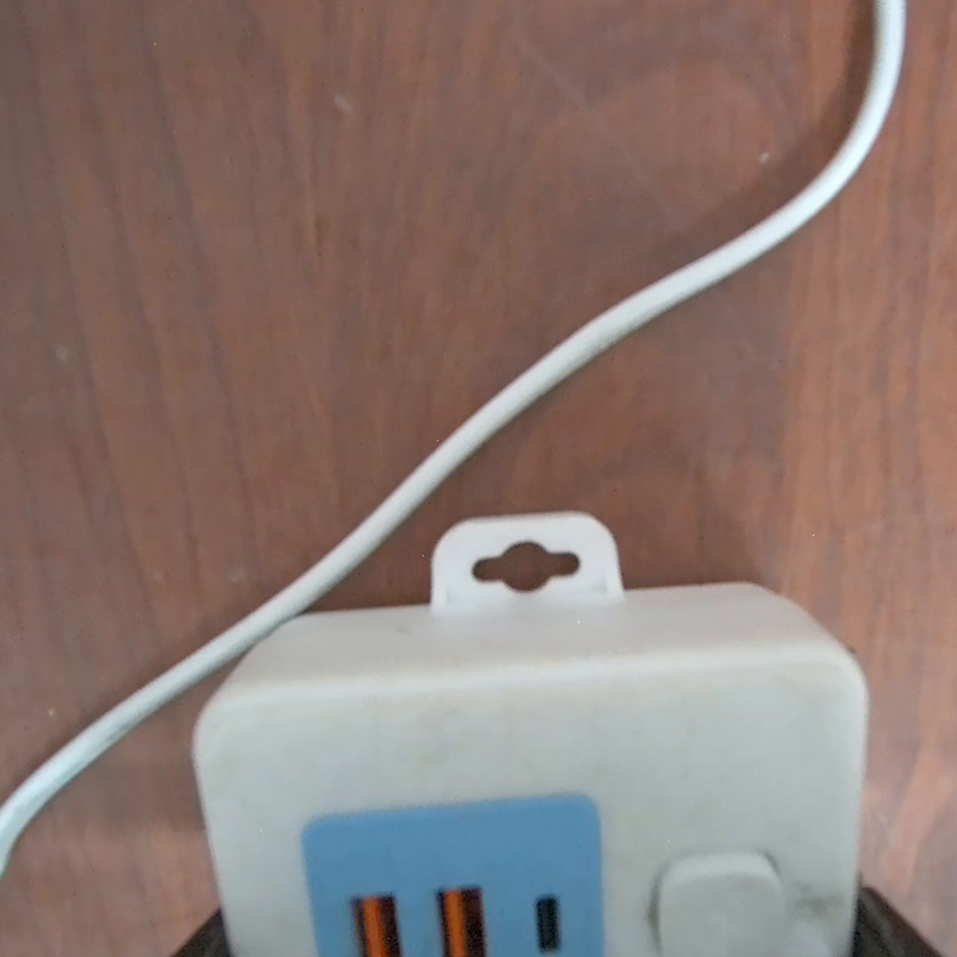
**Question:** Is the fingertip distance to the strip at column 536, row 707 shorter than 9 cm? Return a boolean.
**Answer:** True

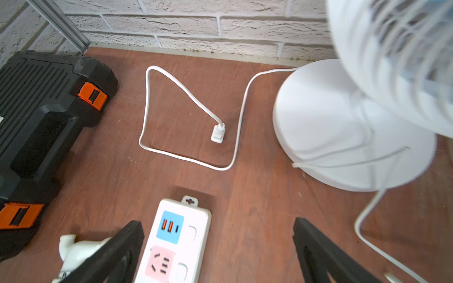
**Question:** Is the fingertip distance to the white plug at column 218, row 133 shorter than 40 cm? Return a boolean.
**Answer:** True

